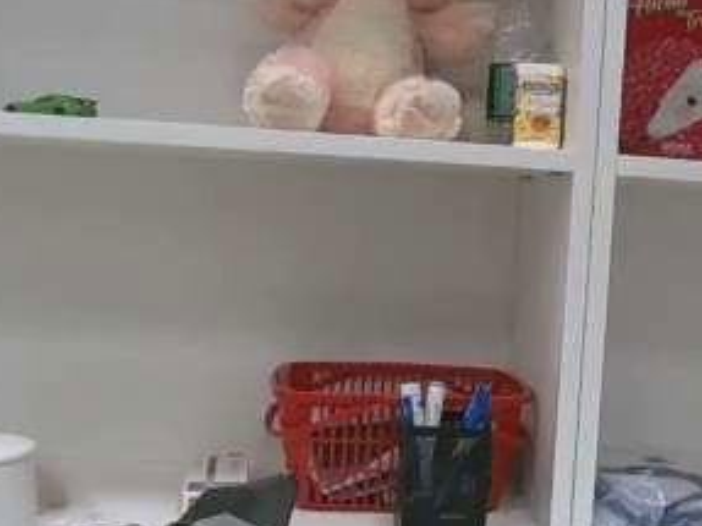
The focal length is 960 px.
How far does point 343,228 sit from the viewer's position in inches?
41.41

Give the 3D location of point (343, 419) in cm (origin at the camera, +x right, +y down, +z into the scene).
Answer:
(-0.5, 14.3, 88.4)

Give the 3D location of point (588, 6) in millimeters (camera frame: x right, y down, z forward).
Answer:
(205, -222, 808)

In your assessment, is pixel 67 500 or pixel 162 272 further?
pixel 162 272

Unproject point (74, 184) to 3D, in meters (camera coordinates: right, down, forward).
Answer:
(-0.284, -0.082, 1.044)

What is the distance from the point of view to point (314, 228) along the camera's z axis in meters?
1.051

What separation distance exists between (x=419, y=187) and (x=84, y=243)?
0.358 metres

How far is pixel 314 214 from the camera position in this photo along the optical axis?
3.446 feet

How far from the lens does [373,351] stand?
1.061m

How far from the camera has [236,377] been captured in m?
1.059

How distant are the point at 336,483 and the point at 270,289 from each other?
0.245 m

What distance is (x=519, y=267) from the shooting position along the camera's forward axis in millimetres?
1041

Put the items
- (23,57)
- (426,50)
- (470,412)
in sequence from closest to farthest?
(470,412) < (426,50) < (23,57)

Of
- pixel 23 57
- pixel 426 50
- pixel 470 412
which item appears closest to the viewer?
pixel 470 412

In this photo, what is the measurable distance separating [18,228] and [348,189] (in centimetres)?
34.4

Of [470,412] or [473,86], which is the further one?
[473,86]

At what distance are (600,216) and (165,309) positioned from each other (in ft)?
1.587

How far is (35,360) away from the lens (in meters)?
1.055

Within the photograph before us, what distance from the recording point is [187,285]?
1052 millimetres

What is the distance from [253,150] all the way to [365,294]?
29.8 cm

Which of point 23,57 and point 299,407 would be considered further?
point 23,57

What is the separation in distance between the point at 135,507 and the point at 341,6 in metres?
0.508

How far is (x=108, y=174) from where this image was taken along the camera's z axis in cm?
104.4
